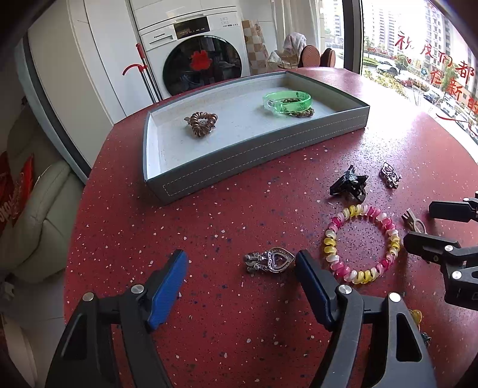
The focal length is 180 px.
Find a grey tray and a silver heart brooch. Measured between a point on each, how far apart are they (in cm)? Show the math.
Grey tray: at (254, 158), depth ≈ 17.4 cm
Silver heart brooch: at (270, 262), depth ≈ 11.9 cm
Difference in the image plane ≈ 8.4 cm
Depth difference = 17.4 - 11.9 = 5.5 cm
Distance = sqrt(difference in the image plane^2 + depth difference^2) = sqrt(8.4^2 + 5.5^2) = 10.0 cm
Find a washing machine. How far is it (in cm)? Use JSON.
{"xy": [200, 53], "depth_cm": 79.1}
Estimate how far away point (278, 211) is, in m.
0.150
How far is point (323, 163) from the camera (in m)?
0.175
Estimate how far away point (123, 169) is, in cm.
23.7
